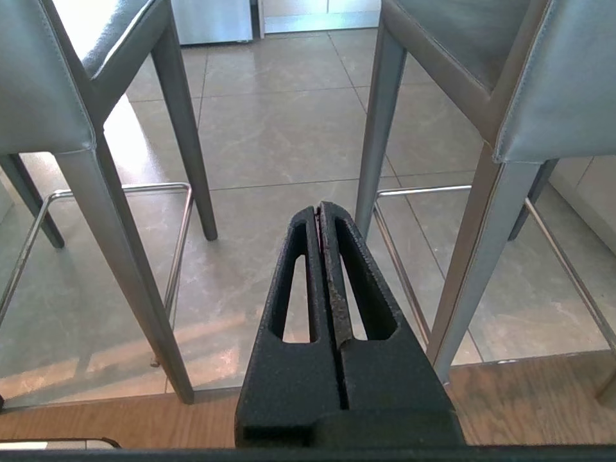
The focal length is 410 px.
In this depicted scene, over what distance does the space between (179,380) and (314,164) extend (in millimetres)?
770

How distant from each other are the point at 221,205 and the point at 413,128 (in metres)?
0.712

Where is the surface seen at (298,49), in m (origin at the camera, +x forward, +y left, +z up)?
(1.893, 0.046, 0.828)

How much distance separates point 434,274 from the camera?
37.29 inches

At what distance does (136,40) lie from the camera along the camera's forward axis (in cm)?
48.9

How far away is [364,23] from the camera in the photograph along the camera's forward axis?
2.052 m

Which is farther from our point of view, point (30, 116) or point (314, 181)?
point (314, 181)

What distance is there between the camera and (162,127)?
140.7cm

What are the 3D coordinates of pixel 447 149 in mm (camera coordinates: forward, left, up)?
(1310, -433, 252)

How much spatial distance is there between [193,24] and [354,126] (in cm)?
99.6

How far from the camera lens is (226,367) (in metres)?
0.773

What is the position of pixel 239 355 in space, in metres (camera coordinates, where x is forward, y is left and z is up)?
(0.796, 0.133, -0.241)

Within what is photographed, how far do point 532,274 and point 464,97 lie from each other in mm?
682

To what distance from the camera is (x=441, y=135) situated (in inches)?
53.98

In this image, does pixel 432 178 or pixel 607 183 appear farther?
pixel 432 178

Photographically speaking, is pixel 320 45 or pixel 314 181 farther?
pixel 320 45

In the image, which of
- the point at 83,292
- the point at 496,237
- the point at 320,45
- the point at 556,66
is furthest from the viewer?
the point at 320,45

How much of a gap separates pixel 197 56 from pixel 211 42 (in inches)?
4.94

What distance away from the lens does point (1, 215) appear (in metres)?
1.059

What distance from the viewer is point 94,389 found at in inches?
28.86

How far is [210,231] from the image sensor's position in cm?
99.4

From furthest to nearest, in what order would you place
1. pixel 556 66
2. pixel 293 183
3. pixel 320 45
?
pixel 320 45, pixel 293 183, pixel 556 66

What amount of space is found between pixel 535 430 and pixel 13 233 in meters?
1.223
